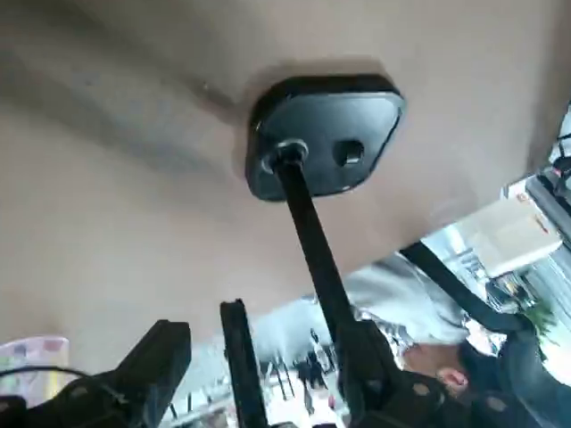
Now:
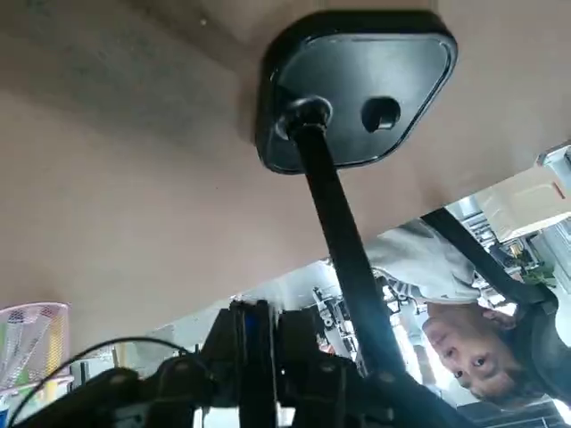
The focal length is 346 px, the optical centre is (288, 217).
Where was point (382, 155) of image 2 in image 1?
[352, 186]
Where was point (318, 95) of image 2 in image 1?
[295, 139]
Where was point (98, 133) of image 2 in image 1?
[117, 173]
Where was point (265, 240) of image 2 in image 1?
[257, 271]
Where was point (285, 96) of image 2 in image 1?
[269, 140]
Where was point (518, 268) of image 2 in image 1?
[515, 306]
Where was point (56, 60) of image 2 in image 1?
[93, 117]
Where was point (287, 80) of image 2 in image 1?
[270, 128]
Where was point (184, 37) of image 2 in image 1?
[190, 98]
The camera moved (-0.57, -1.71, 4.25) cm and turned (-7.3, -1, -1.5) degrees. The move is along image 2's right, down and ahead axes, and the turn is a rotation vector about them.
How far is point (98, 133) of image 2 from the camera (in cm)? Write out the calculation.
Same point in image 1: (117, 173)
Lens distortion: small
With the camera's turn undone = (117, 173) rotated by (7.3, 1, 1.5) degrees = (122, 123)
Parallax in x = 122 - 98 = 24 px
Pixels from centre = 122 - 288 = -166 px
Depth = (focal length * move right - pixels from centre * move ahead) / parallax = (346 * (-0.57) - (-166) * 4.25) / 24 = (-197.22 - (-705.5)) / 24 = 508.28 / 24 = 21.2 cm
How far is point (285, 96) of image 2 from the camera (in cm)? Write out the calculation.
Same point in image 1: (269, 140)
Lens distortion: small
With the camera's turn undone = (269, 140) rotated by (7.3, 1, 1.5) degrees = (277, 92)
Parallax in x = 277 - 285 = -8 px, too small to triangulate
Depth by eye: about 20.2 cm
